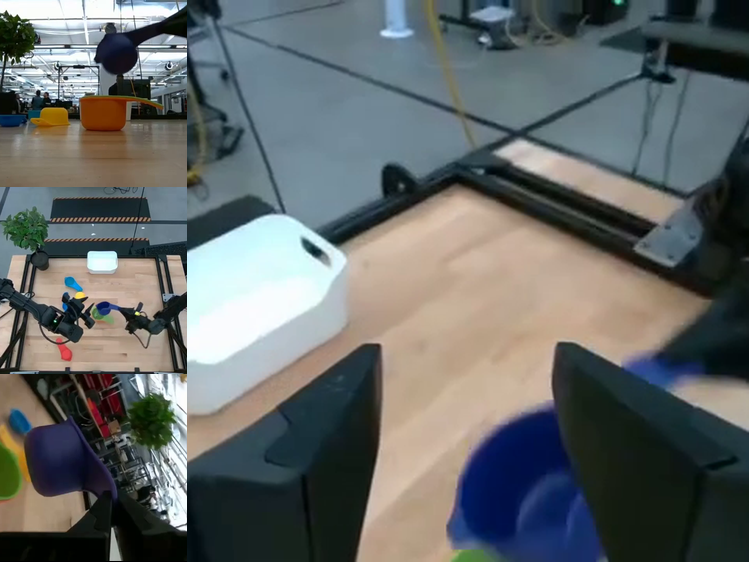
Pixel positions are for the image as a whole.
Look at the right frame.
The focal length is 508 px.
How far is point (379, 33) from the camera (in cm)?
442.6
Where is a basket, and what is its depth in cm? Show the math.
Position in the image: (234, 312)
Edge pixels: (203, 245), (282, 369)
Size in the image = √((282 - 203)² + (369 - 245)²) = 147 px
Physical size ≈ 15.0 cm
Distance = focal length · physical size / size in the image = 508 · 15.0 / 147 = 51.8 cm
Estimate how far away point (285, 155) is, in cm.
271.5
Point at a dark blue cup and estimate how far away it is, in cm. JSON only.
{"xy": [523, 484], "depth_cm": 26.1}
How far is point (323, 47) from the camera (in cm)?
413.9
